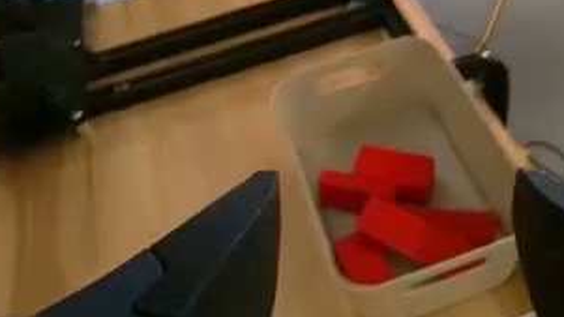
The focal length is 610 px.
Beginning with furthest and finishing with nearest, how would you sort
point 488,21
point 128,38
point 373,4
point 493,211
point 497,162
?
1. point 488,21
2. point 128,38
3. point 373,4
4. point 493,211
5. point 497,162

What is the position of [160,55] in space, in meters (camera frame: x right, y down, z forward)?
(-0.125, -0.108, 0.639)

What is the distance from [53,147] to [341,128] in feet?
0.911

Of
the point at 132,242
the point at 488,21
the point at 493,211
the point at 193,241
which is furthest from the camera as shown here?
the point at 488,21

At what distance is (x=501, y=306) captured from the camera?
424 millimetres

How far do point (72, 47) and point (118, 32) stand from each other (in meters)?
0.068

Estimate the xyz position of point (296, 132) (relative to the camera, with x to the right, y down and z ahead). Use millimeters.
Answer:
(13, -22, 503)

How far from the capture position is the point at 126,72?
63.7 cm

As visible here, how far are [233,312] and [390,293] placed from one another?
31.6 centimetres

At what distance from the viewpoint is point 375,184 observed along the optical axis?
46.5cm

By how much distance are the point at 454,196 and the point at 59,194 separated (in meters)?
0.343

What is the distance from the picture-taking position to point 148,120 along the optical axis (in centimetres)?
59.9

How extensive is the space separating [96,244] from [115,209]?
3.4 cm

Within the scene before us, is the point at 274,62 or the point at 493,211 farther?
the point at 274,62

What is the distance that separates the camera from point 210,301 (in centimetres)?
7.1

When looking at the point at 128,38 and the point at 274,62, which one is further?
the point at 128,38

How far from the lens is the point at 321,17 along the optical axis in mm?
634

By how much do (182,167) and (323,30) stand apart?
19.6 centimetres

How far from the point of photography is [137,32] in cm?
68.4

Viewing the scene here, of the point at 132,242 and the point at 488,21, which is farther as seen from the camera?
the point at 488,21

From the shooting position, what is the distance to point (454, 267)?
372mm

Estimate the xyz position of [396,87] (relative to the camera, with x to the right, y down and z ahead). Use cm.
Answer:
(9.9, -6.1, 51.3)

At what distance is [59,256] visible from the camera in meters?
0.524
